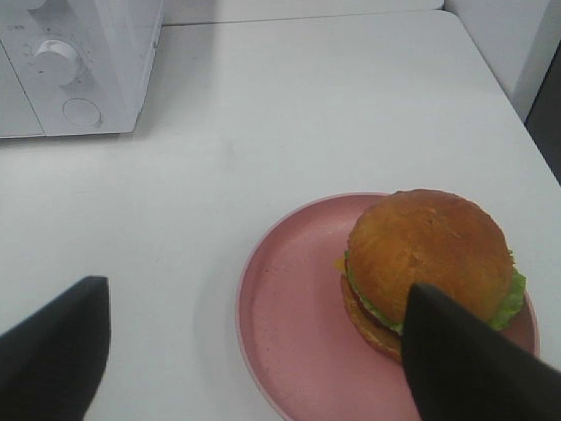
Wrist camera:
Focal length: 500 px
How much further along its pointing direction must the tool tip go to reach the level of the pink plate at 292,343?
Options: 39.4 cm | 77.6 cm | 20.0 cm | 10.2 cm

20.0 cm

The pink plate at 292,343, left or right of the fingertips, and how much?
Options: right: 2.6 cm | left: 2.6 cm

right: 2.6 cm

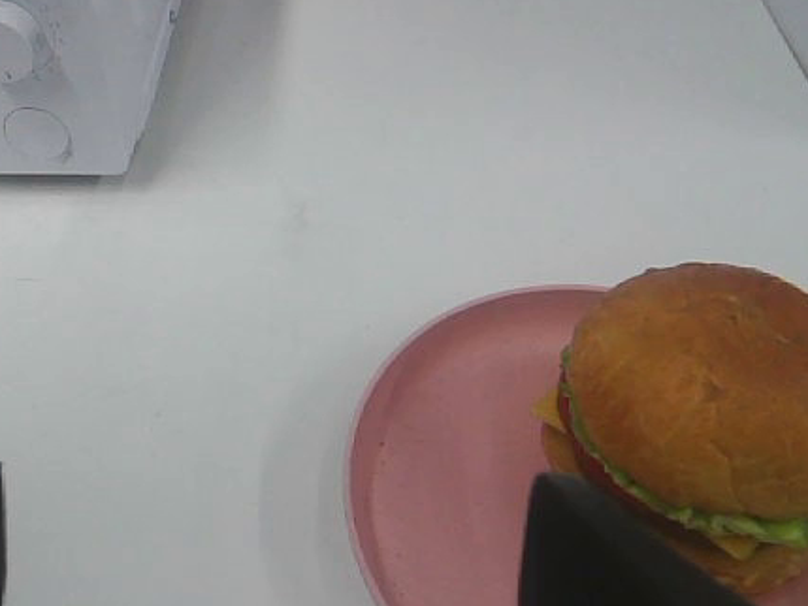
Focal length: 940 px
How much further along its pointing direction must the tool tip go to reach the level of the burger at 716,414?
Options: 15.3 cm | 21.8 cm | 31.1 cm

15.3 cm

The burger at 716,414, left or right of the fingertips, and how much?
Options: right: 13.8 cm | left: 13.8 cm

right: 13.8 cm

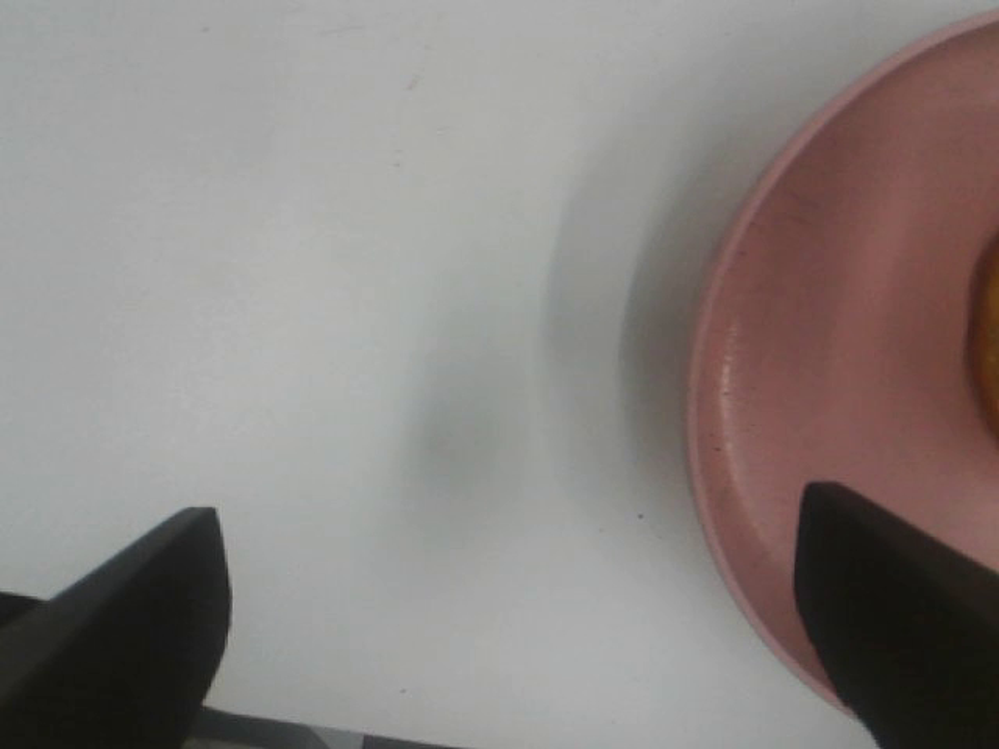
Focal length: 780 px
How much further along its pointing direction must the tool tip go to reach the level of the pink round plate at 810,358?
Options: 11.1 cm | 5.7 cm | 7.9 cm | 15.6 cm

11.1 cm

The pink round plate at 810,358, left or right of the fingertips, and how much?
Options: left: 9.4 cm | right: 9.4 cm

right: 9.4 cm

